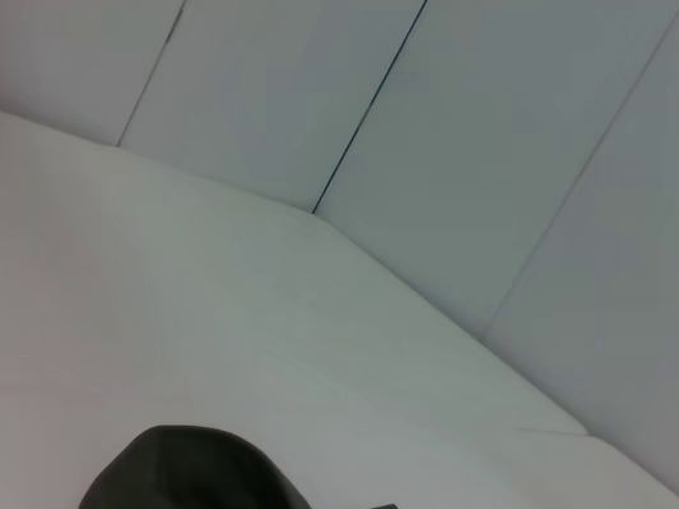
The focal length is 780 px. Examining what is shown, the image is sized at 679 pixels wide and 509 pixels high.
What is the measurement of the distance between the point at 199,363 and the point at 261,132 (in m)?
0.671

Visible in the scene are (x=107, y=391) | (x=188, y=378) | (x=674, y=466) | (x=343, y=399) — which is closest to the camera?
(x=107, y=391)

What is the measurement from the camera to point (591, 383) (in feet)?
3.231

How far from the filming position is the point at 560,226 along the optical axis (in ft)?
3.443

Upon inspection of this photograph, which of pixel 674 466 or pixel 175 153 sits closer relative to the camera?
pixel 674 466

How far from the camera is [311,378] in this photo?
0.639m

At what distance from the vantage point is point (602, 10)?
1.057 meters

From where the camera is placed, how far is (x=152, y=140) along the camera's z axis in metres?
1.066

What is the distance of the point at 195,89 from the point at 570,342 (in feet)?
1.979

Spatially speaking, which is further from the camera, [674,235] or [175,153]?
[175,153]

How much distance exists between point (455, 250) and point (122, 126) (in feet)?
1.636

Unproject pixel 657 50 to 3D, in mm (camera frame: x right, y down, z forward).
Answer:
(405, -261, 1001)

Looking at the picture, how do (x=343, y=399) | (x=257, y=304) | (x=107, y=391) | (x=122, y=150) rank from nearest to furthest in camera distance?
(x=107, y=391) < (x=343, y=399) < (x=257, y=304) < (x=122, y=150)

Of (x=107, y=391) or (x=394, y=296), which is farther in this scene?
(x=394, y=296)

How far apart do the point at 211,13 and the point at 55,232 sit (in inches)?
19.04

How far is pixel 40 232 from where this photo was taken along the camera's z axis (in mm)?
639

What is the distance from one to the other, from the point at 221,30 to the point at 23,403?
2.440 feet

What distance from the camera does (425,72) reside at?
4.039ft

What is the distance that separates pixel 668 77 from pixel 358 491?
731 millimetres

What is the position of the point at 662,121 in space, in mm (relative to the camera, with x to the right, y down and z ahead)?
(404, -167, 982)

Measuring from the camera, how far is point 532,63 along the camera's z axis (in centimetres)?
111.5

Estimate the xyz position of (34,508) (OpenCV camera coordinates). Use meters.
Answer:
(-0.132, 0.110, 0.342)

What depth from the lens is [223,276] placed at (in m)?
0.775
